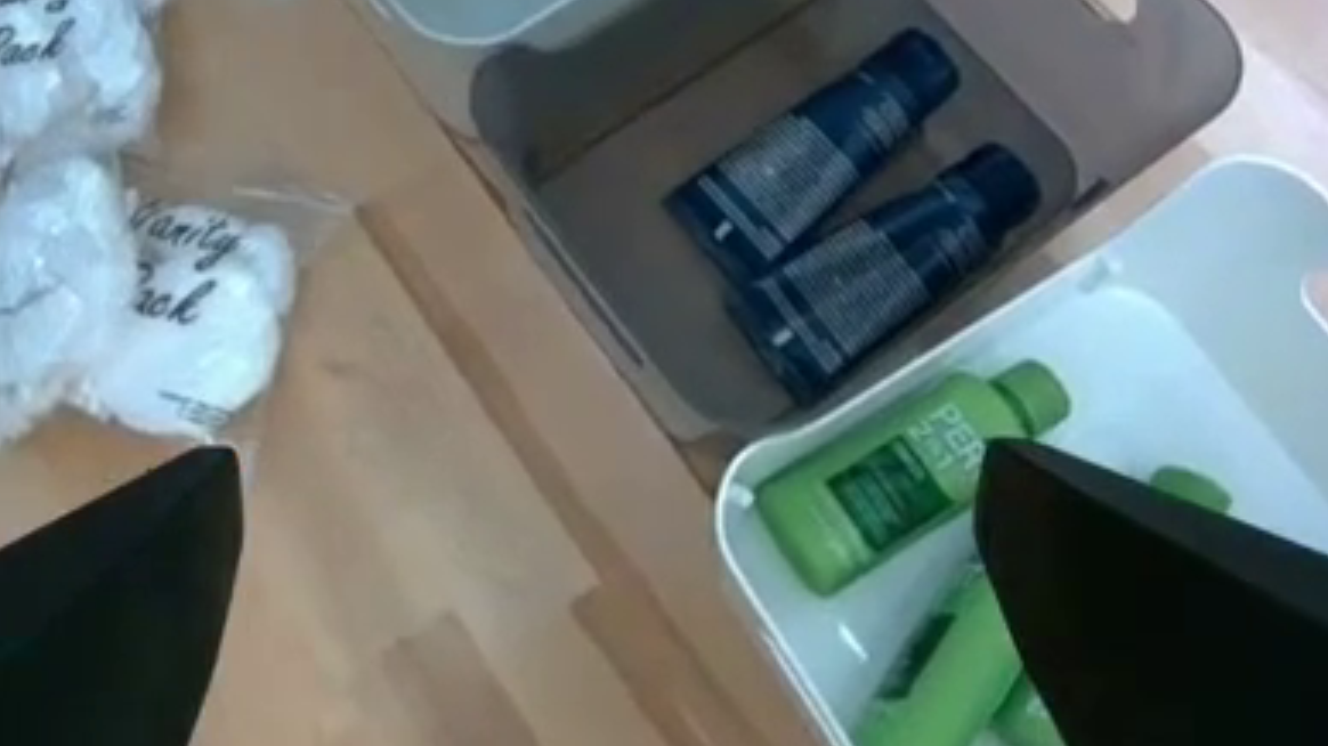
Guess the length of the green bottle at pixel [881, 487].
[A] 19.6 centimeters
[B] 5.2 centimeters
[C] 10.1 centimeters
C
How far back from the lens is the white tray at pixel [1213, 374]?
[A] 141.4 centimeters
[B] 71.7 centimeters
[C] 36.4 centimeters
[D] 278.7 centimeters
C
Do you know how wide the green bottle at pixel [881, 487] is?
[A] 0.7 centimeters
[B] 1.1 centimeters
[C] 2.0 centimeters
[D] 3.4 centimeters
D
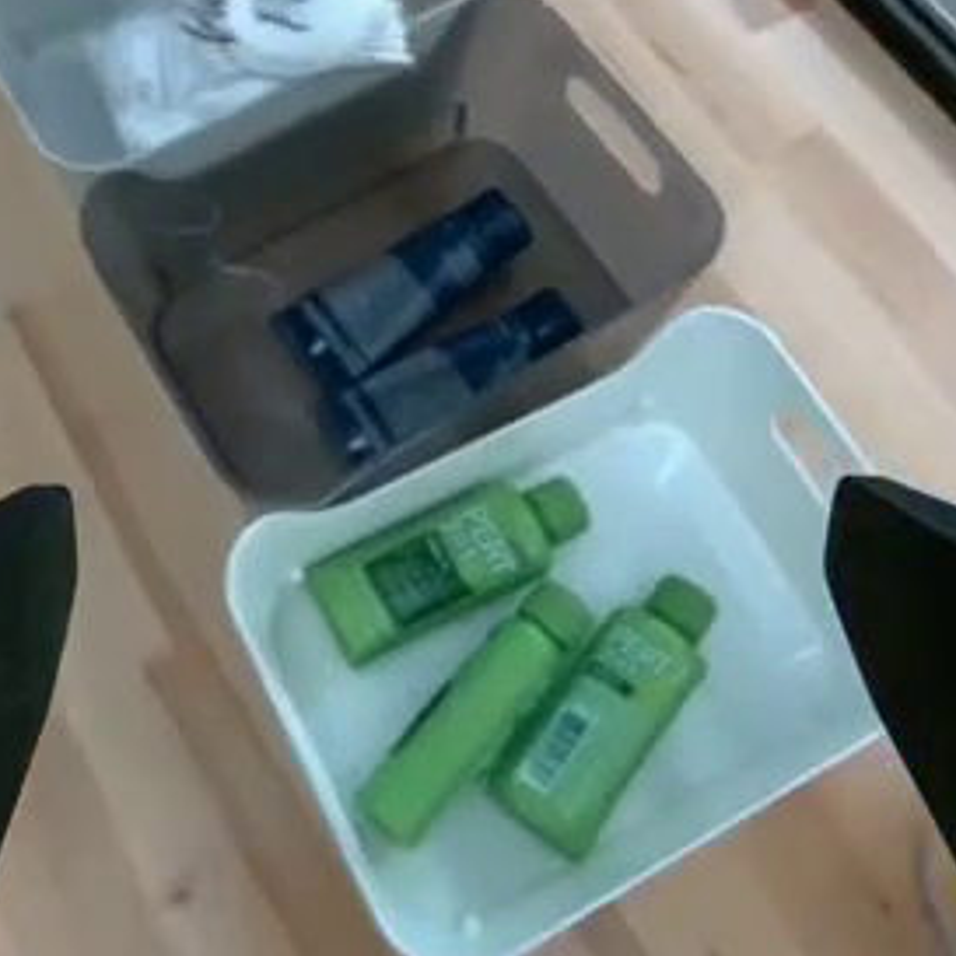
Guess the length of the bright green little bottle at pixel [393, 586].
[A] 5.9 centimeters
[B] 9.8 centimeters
B
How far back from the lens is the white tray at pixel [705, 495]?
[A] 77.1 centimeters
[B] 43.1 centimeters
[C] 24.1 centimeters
B
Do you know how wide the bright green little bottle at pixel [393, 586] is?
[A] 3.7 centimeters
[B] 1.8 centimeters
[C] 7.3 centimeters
A
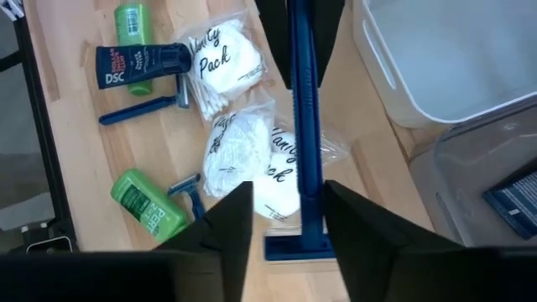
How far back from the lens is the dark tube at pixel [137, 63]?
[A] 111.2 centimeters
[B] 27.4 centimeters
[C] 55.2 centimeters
B
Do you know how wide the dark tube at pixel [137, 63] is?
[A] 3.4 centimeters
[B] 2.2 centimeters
A
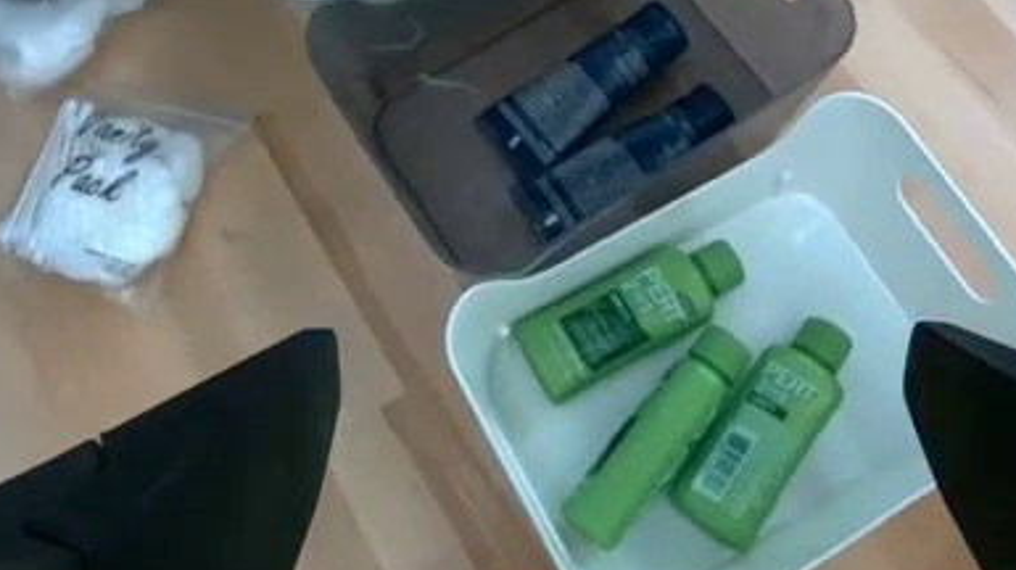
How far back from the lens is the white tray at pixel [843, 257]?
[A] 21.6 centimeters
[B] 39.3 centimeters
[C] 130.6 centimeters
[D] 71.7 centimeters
B
